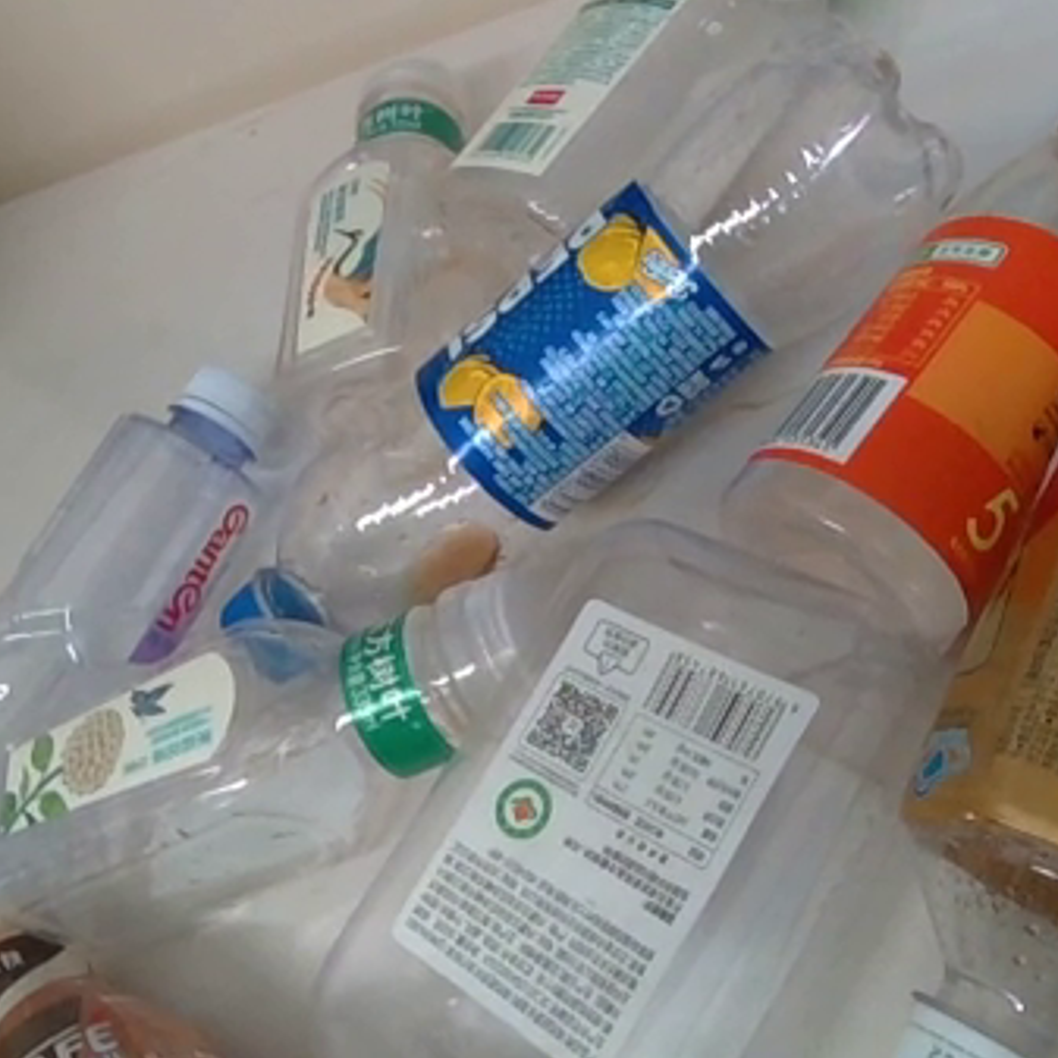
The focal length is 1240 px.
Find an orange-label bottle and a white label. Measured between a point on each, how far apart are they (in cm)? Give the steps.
Orange-label bottle: pixel (940, 406), depth ≈ 24.9 cm
White label: pixel (579, 868), depth ≈ 24.6 cm
Offset in the image plane ≈ 11.8 cm
Depth offset = 24.9 − 24.6 = 0.3 cm
Distance = √(offset in the image plane² + depth offset²) = √(11.8² + 0.3²) = 11.8 cm
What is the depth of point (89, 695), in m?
0.349
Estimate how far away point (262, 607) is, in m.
0.346
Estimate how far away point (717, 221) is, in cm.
28.9
